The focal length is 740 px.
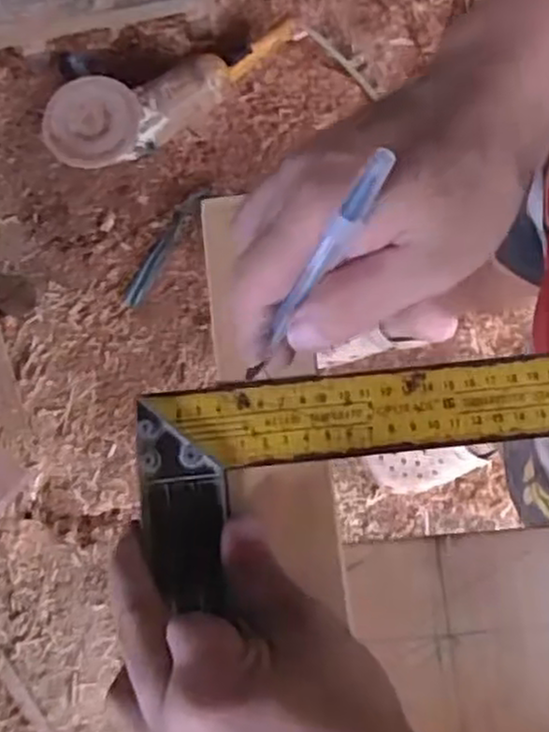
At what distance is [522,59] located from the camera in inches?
10.61

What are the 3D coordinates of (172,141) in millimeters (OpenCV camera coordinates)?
(-196, -431, 1379)

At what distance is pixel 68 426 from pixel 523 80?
1150 mm

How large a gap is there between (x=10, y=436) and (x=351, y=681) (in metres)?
1.116

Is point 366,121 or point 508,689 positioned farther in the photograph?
point 508,689

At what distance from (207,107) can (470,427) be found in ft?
3.741

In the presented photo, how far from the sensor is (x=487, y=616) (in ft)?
1.331

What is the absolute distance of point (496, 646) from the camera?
1.320 feet

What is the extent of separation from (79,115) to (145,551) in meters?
1.059

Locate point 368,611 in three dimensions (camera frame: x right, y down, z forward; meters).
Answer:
(0.050, 0.132, 0.407)

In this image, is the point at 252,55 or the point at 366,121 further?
the point at 252,55

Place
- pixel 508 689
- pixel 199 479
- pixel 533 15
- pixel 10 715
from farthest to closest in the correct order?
pixel 10 715 > pixel 508 689 > pixel 199 479 > pixel 533 15

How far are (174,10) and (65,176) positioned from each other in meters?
0.370

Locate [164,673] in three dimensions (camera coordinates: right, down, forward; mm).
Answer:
(-42, 116, 287)

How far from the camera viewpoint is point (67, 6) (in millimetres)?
1276

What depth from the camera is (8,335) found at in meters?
1.330

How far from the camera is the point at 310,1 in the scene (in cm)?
140.8

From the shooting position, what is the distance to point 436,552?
417mm

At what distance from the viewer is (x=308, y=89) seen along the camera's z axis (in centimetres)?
139.0

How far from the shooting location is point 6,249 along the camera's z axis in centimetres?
137.2

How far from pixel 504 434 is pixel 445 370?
0.040 meters

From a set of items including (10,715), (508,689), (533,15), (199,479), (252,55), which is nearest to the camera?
(533,15)

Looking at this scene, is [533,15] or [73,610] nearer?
[533,15]
